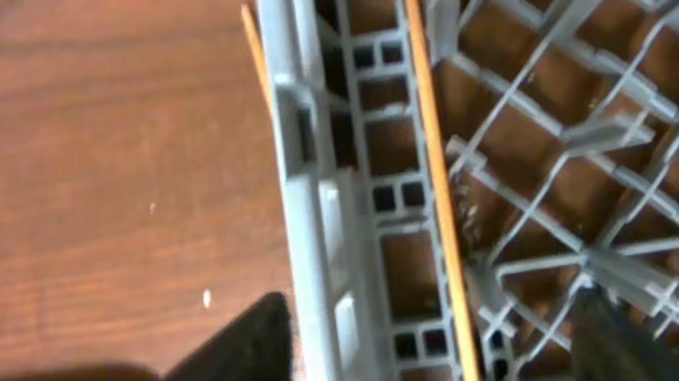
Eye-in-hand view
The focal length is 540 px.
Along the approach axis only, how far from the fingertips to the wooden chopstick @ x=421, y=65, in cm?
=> 15.5 cm
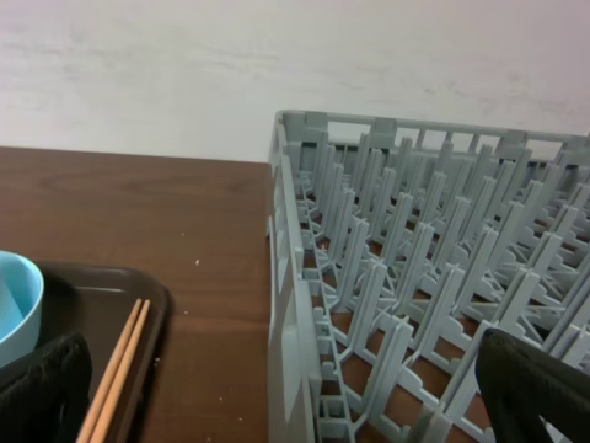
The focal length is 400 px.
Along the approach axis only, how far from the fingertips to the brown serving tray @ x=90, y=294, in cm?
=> 20.9 cm
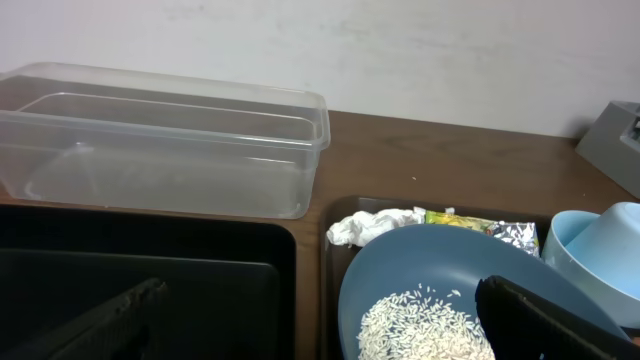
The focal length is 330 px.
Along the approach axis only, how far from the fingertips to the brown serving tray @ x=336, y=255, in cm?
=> 17.8 cm
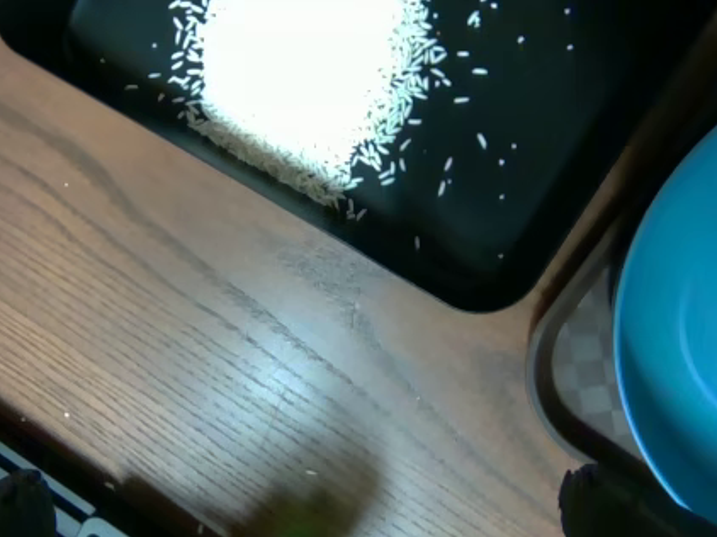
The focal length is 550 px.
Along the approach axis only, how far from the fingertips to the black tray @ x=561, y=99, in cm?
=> 18.7 cm
